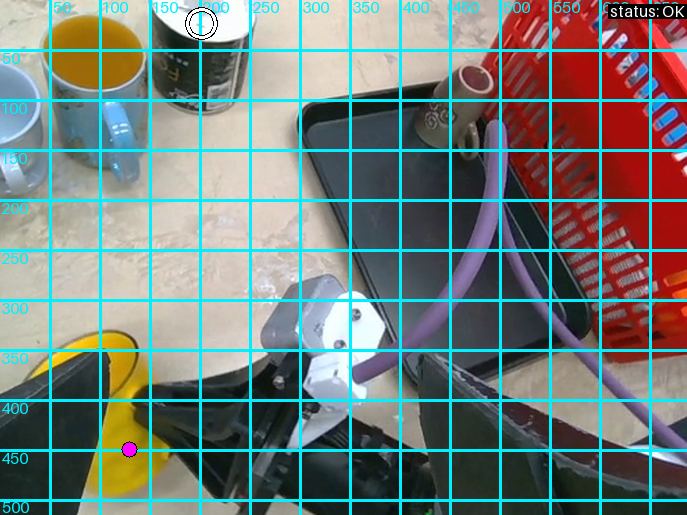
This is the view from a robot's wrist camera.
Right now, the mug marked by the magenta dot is 23.8 centimetres from the gripper tips.
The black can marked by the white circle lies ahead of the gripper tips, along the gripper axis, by 41.5 centimetres.
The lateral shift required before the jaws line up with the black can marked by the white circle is 7.1 centimetres to the left.
